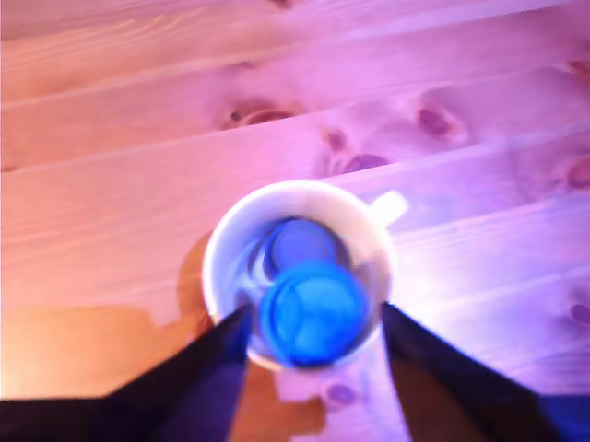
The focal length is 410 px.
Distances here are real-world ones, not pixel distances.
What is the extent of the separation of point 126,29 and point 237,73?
8.5cm

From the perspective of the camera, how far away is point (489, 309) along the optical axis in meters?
0.260

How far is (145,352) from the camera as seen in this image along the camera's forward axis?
24.6cm

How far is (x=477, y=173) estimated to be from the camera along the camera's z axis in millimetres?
279

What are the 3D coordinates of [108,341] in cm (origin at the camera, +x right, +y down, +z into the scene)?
(-11.2, 6.9, 24.7)

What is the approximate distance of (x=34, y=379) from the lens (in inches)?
9.47

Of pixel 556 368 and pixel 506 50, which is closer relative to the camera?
pixel 556 368

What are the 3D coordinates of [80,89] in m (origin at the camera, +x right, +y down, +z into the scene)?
(-0.146, -0.091, 0.282)

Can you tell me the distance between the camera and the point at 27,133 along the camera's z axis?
274 millimetres

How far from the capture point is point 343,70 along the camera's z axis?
29.2 centimetres

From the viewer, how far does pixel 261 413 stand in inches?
9.50

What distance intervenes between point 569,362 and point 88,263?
0.300m

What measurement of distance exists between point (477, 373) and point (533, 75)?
0.936 ft

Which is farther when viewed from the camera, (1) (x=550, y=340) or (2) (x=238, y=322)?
(1) (x=550, y=340)

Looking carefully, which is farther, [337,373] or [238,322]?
[337,373]

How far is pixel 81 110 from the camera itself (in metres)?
0.279

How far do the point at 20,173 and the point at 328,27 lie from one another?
0.230 m
